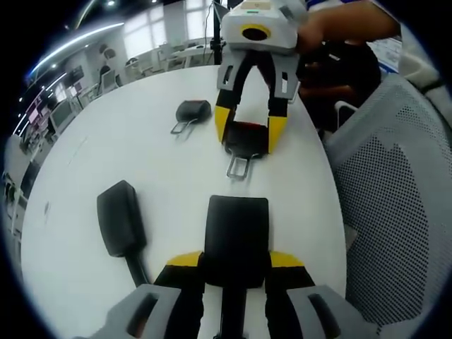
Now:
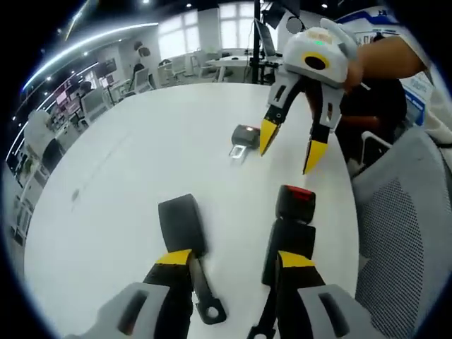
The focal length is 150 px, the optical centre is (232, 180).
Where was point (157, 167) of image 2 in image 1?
[107, 161]
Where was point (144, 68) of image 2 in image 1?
[110, 70]
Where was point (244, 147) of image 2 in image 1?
[188, 122]
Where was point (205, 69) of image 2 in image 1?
[171, 62]
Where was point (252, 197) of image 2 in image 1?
[195, 174]
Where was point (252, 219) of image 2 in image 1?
[195, 201]
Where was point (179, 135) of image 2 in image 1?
[129, 125]
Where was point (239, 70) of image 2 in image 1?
[204, 58]
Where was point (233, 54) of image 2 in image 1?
[199, 43]
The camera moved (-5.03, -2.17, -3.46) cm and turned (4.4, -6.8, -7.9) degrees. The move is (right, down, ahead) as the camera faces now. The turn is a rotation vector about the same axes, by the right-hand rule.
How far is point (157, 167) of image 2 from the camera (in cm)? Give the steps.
Same point in image 1: (107, 161)
Lens distortion: too large to triangulate
Estimated depth ≈ 25.8 cm
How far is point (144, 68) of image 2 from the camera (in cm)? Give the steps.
Same point in image 1: (110, 70)
Lens distortion: too large to triangulate
Estimated depth ≈ 157.1 cm
